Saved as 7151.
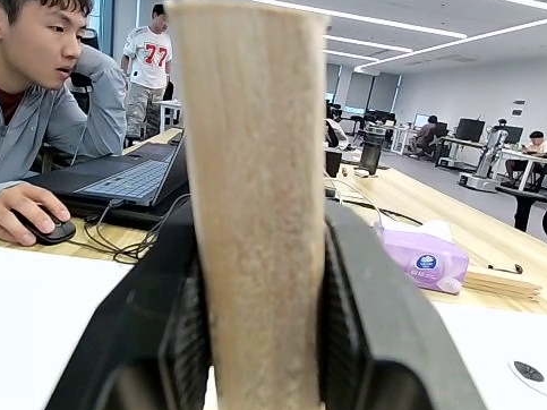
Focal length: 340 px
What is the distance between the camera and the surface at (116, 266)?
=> The photo places the surface at (116, 266) at a depth of 38.3 cm.
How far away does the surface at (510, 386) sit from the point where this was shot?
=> From the lens, the surface at (510, 386) is about 30.8 cm away.
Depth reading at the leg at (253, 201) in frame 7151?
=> The depth of the leg at (253, 201) in frame 7151 is 5.9 cm.
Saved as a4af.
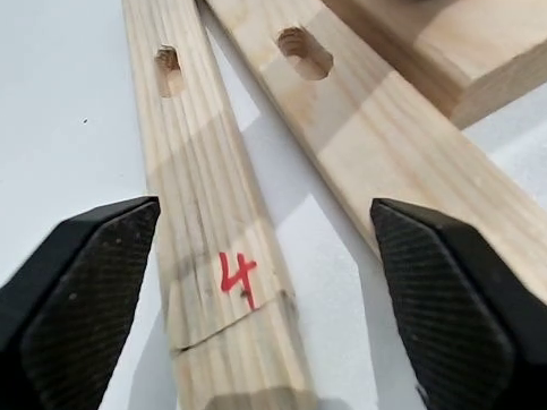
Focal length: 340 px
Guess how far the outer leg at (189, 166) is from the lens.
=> The outer leg at (189, 166) sits 13.2 cm from the camera.
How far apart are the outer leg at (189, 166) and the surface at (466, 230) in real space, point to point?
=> The straight-line distance between the outer leg at (189, 166) and the surface at (466, 230) is 9.7 cm.
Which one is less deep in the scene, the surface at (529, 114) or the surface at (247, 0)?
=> Out of the surface at (529, 114) and the surface at (247, 0), closest to the camera is the surface at (529, 114).
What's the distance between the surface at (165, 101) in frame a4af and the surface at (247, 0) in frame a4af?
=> The real-world distance between the surface at (165, 101) in frame a4af and the surface at (247, 0) in frame a4af is approximately 6.4 cm.
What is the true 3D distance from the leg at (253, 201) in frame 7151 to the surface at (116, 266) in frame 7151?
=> Straight-line distance, the leg at (253, 201) in frame 7151 to the surface at (116, 266) in frame 7151: 37.4 cm.
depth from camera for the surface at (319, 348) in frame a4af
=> From the lens, the surface at (319, 348) in frame a4af is about 10.6 cm away.
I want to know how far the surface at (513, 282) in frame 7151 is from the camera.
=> The camera sees the surface at (513, 282) in frame 7151 at a depth of 48.8 cm.
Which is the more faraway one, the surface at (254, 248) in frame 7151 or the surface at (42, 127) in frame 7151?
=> When the surface at (254, 248) in frame 7151 and the surface at (42, 127) in frame 7151 are compared by camera distance, the farther is the surface at (42, 127) in frame 7151.
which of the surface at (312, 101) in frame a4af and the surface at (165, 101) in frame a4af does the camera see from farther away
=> Between the surface at (312, 101) in frame a4af and the surface at (165, 101) in frame a4af, the object deeper in the scene is the surface at (165, 101) in frame a4af.
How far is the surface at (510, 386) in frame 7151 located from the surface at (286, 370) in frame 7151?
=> Taking depth into account, the surface at (510, 386) in frame 7151 and the surface at (286, 370) in frame 7151 are 34.0 cm apart.
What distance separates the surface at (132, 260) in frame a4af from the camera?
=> The surface at (132, 260) in frame a4af lies at roughly 8.4 cm from the camera.
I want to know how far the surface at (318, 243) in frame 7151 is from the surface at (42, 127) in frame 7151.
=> The surface at (318, 243) in frame 7151 and the surface at (42, 127) in frame 7151 are 95.1 cm apart.
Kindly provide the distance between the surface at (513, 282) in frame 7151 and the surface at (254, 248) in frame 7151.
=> The surface at (254, 248) in frame 7151 lies at a distance from the surface at (513, 282) in frame 7151 of about 55.4 cm.
